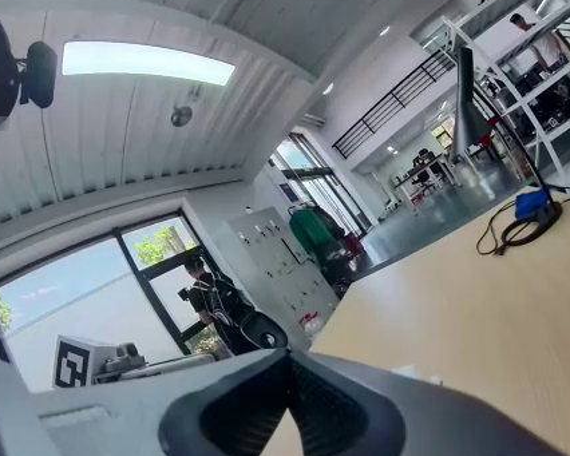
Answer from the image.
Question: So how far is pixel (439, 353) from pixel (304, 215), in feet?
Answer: 10.0

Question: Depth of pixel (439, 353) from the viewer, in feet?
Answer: 1.0

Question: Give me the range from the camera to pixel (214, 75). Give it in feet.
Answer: 4.2

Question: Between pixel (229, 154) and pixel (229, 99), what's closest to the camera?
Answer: pixel (229, 99)

